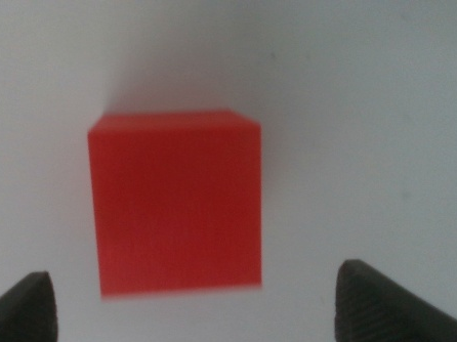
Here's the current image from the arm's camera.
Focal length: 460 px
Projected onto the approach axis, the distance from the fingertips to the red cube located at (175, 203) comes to 2.4 centimetres.
